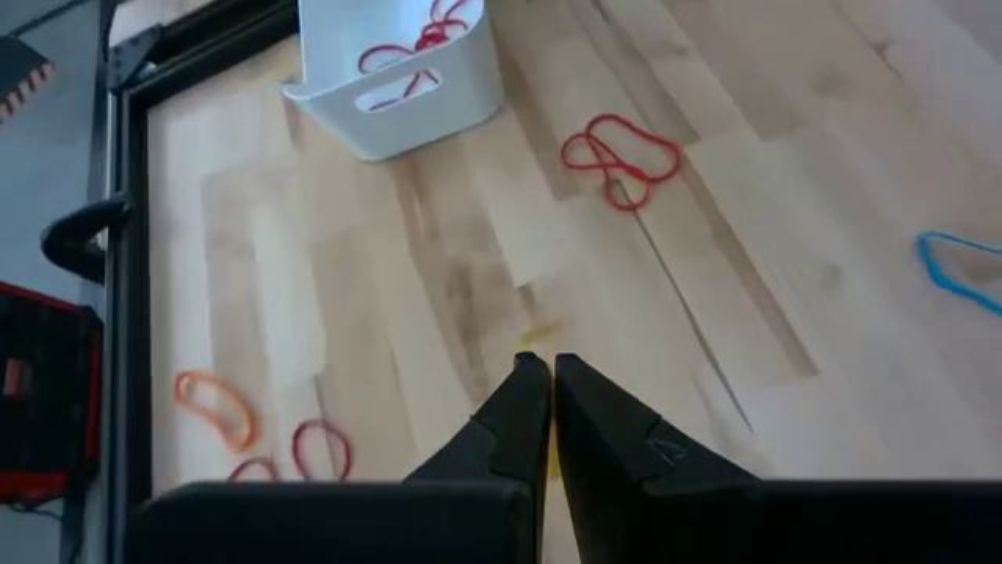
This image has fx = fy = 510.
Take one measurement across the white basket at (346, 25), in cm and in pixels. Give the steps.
True size ~ 14.0 cm
Edge pixels: (304, 80), (500, 80)
Apparent size = 500 - 304 = 196 px
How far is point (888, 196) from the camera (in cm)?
28.0
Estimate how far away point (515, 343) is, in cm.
30.4
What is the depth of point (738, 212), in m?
0.299
